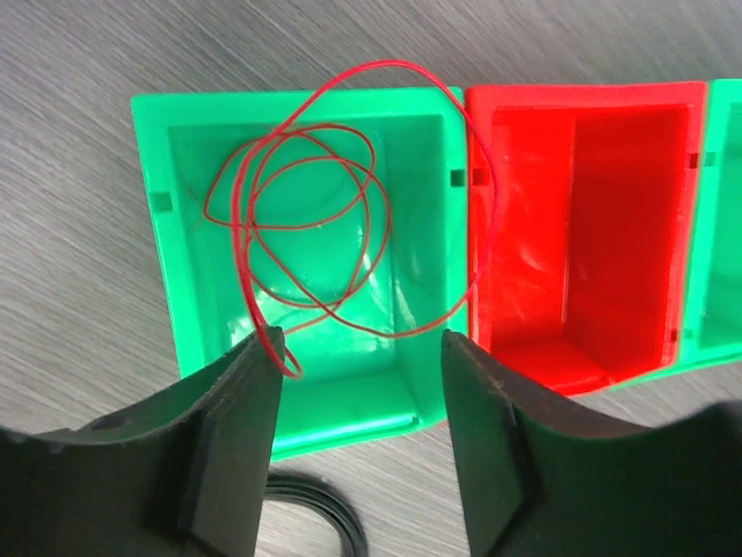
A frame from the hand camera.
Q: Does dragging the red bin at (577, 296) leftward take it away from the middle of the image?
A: no
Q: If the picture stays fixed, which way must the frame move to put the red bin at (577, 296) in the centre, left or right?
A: right
